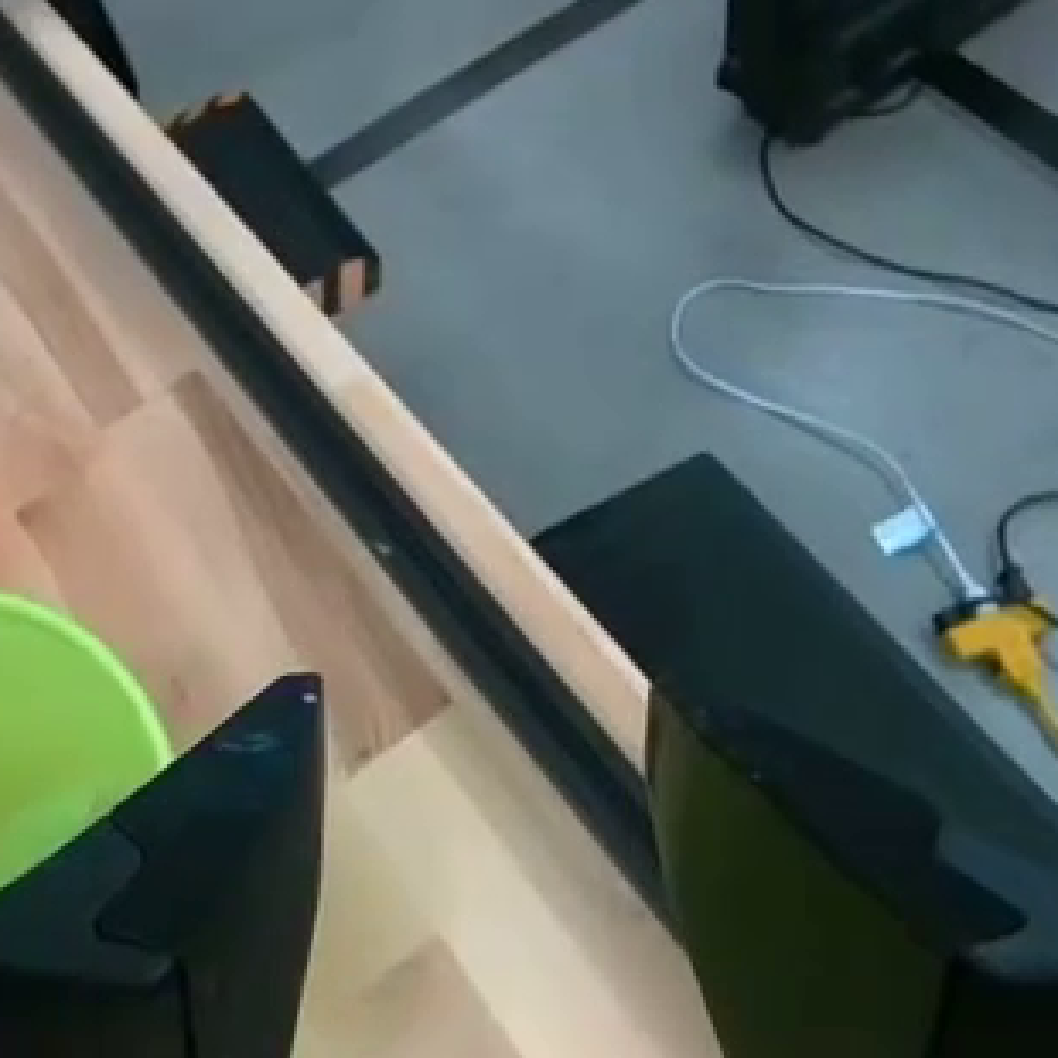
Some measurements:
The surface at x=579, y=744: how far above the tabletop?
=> about 0.018 meters
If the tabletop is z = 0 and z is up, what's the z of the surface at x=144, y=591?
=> about 0.000 meters
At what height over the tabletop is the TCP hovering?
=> about 0.225 meters
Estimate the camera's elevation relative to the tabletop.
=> about 0.331 meters
